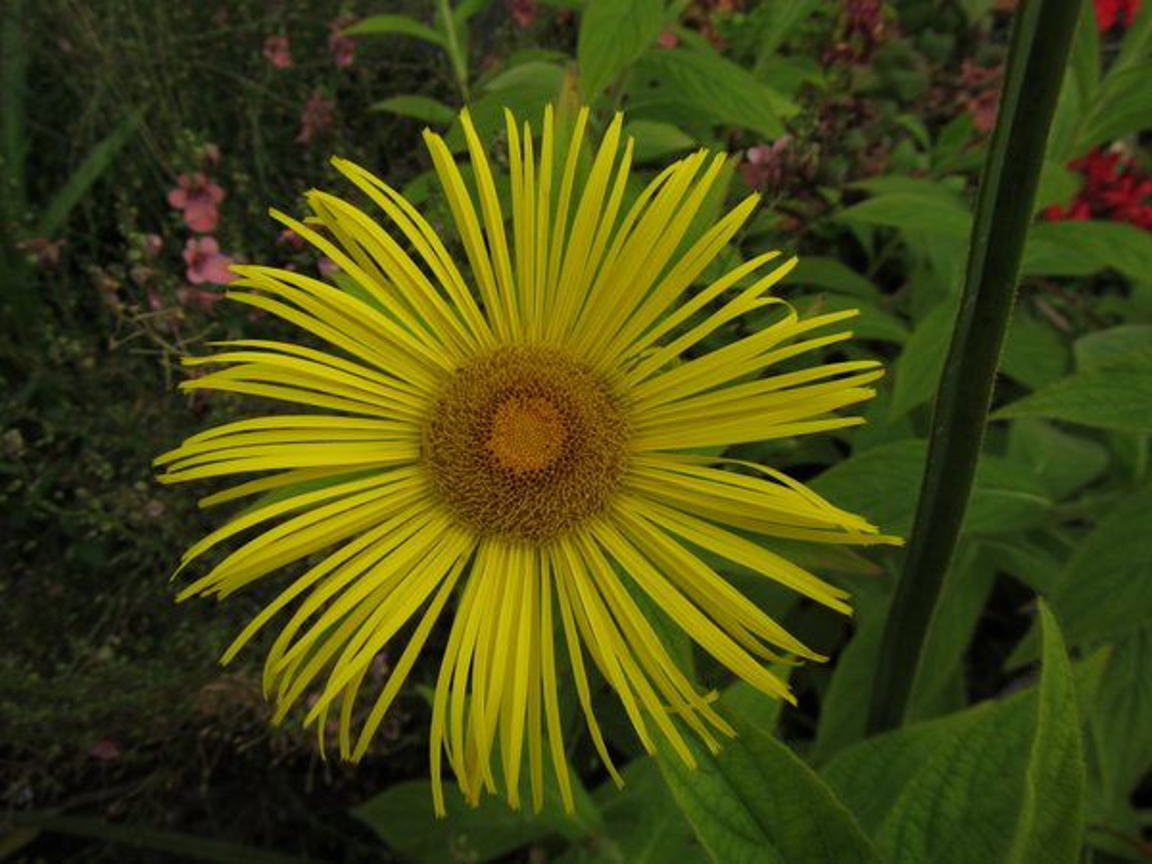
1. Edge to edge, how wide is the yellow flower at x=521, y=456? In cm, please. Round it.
8 centimetres
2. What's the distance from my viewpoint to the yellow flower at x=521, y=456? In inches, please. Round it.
8 inches
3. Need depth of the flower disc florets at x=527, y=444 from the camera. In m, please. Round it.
0.20 metres
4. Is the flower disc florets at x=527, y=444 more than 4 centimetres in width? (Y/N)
N
